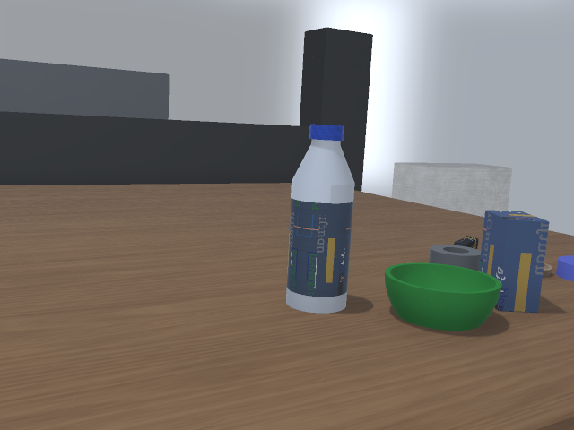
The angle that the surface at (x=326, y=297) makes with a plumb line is 1°.
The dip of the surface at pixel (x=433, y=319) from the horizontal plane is 64°.
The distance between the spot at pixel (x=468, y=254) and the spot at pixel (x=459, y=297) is 245 millimeters.
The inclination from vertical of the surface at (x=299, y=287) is 0°.
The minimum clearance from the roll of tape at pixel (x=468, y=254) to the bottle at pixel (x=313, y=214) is 202 millimeters.
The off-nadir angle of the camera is 81°.
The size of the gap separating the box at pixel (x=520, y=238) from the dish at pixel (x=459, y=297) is 15 millimeters.
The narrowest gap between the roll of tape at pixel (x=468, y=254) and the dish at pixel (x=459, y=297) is 137 millimeters.
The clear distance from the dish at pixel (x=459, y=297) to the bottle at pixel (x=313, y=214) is 33 millimeters.
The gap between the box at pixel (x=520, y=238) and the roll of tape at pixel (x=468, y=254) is 93 millimeters.
